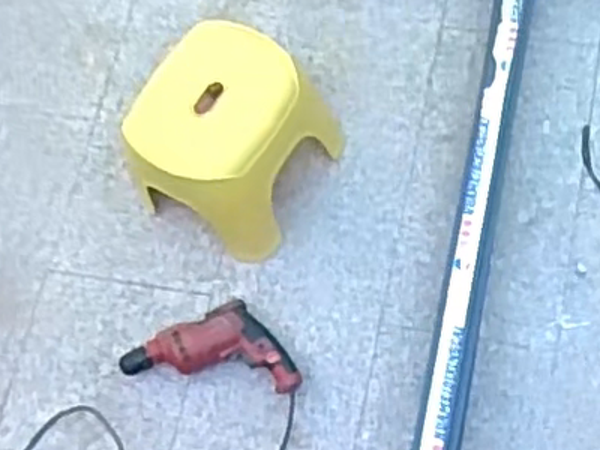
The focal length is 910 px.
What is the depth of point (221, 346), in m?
1.463
